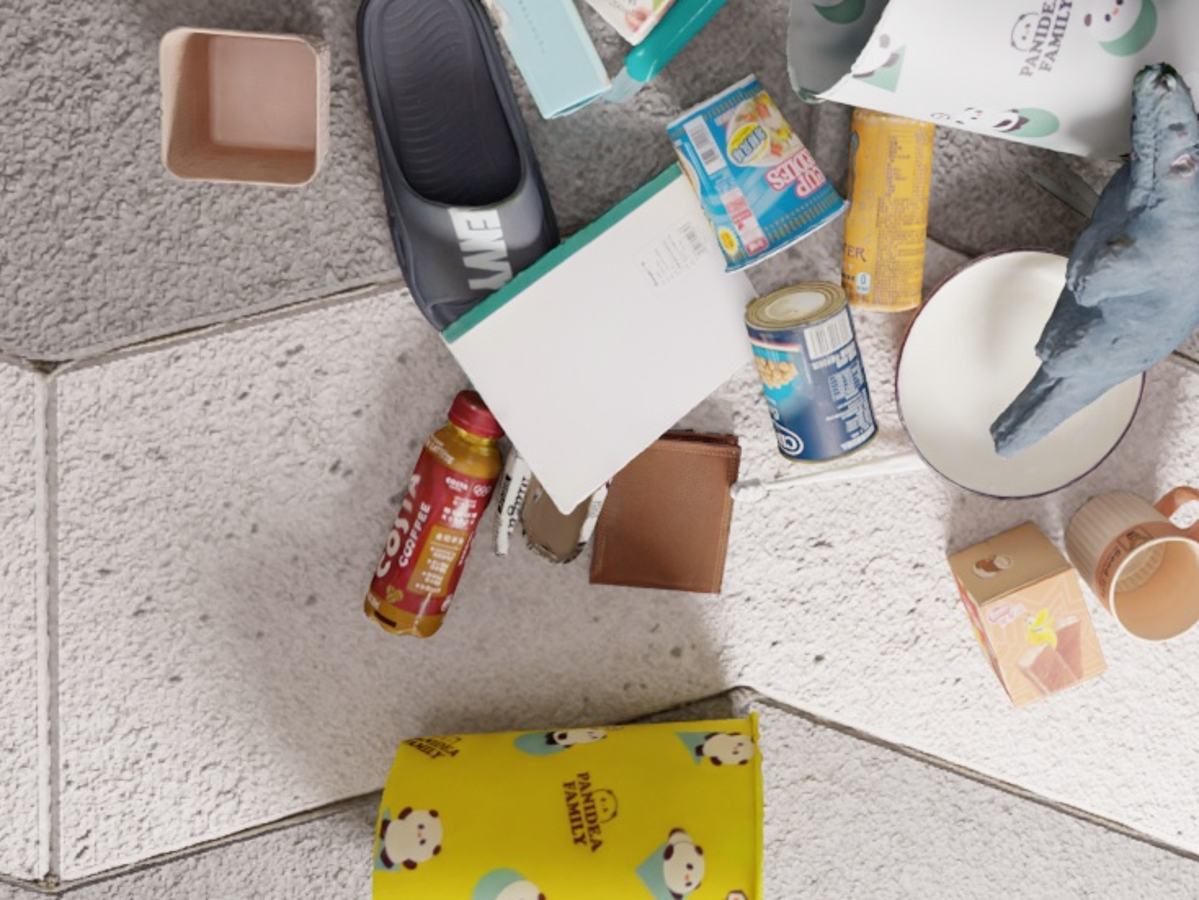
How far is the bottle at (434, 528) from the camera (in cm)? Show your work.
Edge pixels: (482, 400), (392, 633)
True size: about 17.6 cm
Size in pixels = sqrt((482 - 392)^2 + (633 - 400)^2) = 250 px
Focal length: about 1500 px
Depth = focal length * true size / size in pixels = 1500 * 17.6 / 250 = 105.6 cm
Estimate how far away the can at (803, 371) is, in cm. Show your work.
Edge pixels: (790, 284), (832, 460)
True size: about 12.7 cm
Size in pixels = sqrt((832 - 790)^2 + (460 - 284)^2) = 181 px
Depth = focal length * true size / size in pixels = 1500 * 12.7 / 181 = 105.2 cm
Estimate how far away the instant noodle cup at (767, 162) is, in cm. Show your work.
Edge pixels: (709, 98), (793, 245)
True size: about 11.5 cm
Size in pixels = sqrt((793 - 709)^2 + (245 - 98)^2) = 169 px
Depth = focal length * true size / size in pixels = 1500 * 11.5 / 169 = 102.1 cm
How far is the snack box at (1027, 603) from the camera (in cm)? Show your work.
Edge pixels: (997, 534), (1062, 690)
True size: about 12.8 cm
Size in pixels = sqrt((1062 - 997)^2 + (690 - 534)^2) = 169 px
Depth = focal length * true size / size in pixels = 1500 * 12.8 / 169 = 113.6 cm
